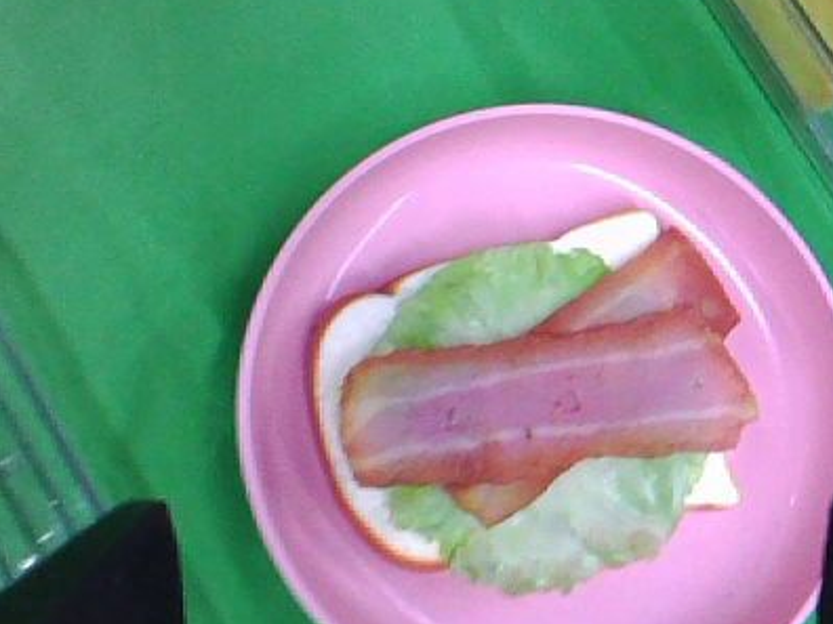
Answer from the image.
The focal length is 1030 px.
the bacon strip @ x=651, y=385 longest dimension (centimetres) ... 13.2
width of the bacon strip @ x=651, y=385 (centimetres) ... 4.5
